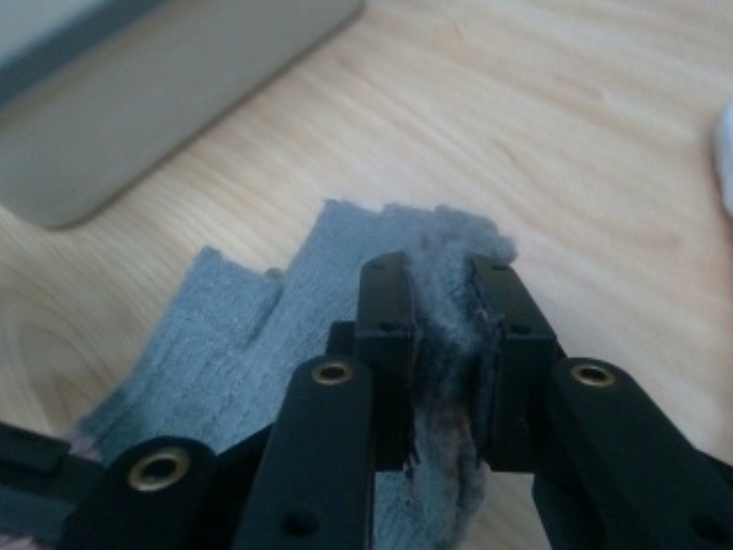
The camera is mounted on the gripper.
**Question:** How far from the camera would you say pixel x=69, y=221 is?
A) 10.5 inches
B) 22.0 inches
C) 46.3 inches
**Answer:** A) 10.5 inches

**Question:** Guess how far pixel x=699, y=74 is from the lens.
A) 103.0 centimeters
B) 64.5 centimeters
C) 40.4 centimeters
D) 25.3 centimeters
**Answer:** D) 25.3 centimeters

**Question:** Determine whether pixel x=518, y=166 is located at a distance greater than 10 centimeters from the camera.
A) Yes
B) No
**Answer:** A) Yes

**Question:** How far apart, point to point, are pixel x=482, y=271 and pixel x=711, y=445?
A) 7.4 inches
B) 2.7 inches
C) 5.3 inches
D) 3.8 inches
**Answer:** C) 5.3 inches

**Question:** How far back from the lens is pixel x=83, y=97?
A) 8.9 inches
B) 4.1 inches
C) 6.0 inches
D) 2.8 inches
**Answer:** A) 8.9 inches

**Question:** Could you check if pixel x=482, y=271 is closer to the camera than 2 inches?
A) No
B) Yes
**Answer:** A) No

